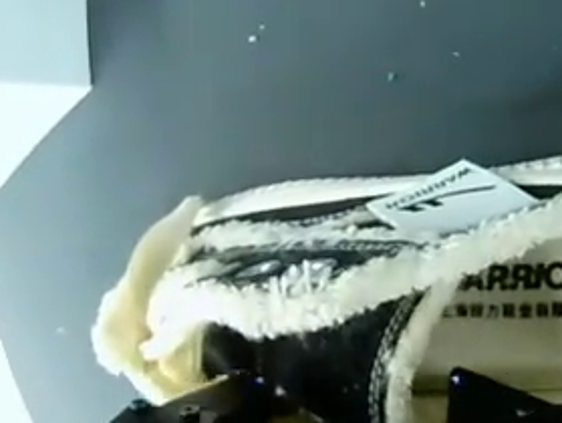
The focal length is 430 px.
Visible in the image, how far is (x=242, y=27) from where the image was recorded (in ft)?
0.64

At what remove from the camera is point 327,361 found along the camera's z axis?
0.11m

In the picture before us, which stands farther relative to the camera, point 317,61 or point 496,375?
point 317,61

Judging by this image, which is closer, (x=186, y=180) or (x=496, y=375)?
(x=496, y=375)

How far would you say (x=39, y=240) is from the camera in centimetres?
34.1

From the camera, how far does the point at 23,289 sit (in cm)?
38.2

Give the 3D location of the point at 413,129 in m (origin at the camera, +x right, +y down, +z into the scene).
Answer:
(0.050, -0.032, 0.156)

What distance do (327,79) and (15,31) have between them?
0.20 metres

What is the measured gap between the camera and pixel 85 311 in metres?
0.31

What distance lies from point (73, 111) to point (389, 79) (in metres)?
0.24

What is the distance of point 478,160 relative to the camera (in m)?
0.14

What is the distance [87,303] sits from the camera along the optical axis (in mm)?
302

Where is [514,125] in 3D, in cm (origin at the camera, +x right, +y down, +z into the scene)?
(8.2, -3.2, 13.4)

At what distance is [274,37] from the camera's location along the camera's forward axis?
18.6 cm

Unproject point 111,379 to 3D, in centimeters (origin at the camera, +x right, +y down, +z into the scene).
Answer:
(-13.9, 12.9, 30.2)

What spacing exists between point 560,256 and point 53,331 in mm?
401

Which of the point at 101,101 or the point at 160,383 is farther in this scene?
the point at 101,101

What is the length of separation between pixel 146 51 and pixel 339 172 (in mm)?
148

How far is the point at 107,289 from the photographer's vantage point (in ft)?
0.92

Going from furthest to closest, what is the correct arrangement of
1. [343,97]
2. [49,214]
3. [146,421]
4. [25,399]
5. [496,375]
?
[25,399], [49,214], [343,97], [496,375], [146,421]

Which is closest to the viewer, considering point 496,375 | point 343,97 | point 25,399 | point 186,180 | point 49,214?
point 496,375

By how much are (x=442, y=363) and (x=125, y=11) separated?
269 mm

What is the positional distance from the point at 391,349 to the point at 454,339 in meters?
0.05
